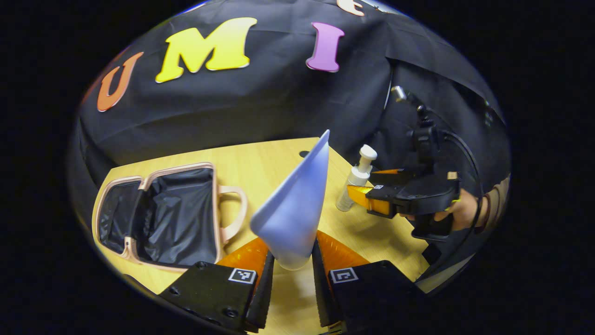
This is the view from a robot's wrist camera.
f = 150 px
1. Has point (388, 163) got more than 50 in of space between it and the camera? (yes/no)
no
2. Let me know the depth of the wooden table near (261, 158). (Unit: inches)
approximately 19.5 in
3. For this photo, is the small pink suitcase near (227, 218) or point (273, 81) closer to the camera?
the small pink suitcase near (227, 218)
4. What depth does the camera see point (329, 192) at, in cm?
approximately 40.1 cm
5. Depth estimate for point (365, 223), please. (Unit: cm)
approximately 32.8 cm
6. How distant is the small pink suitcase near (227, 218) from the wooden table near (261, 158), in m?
approximately 0.266 m
